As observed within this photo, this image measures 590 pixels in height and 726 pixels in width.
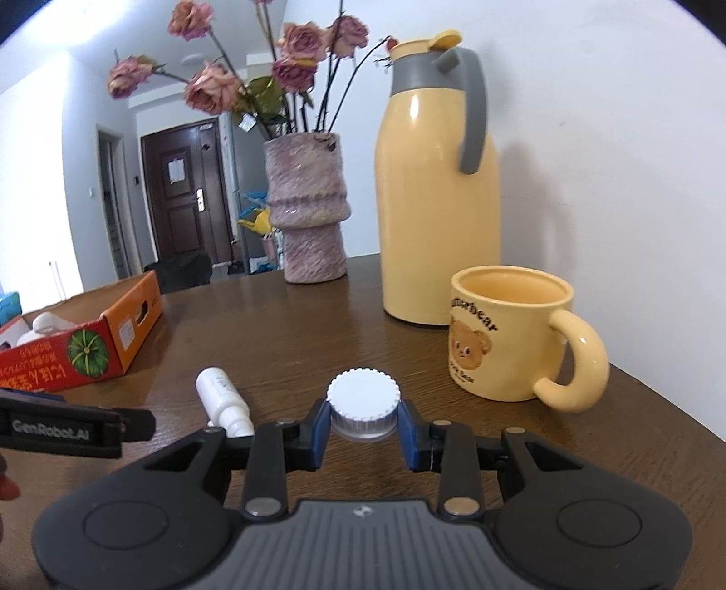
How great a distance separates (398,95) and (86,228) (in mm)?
3222

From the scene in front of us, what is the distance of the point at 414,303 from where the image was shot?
34.6 cm

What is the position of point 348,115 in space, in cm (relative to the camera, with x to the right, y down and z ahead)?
(-5.7, -73.9, 101.1)

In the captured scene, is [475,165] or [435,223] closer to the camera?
[475,165]

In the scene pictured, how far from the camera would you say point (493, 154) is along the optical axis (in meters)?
0.29

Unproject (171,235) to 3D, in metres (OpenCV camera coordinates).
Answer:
(-2.687, -1.272, 4.021)

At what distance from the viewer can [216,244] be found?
4.28 m

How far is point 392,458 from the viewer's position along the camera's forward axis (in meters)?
0.19

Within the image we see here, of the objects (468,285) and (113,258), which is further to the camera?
(113,258)

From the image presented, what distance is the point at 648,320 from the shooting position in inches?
9.71

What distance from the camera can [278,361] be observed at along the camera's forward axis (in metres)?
0.31

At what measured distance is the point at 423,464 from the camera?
94mm

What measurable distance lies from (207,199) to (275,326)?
451.5cm

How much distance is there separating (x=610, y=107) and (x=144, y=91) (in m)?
4.96

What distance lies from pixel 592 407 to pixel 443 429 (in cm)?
18.1

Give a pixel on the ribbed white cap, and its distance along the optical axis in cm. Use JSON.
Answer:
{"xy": [363, 403], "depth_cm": 14.3}

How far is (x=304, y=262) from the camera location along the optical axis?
518mm

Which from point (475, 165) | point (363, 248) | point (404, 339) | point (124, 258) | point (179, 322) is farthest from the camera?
point (124, 258)
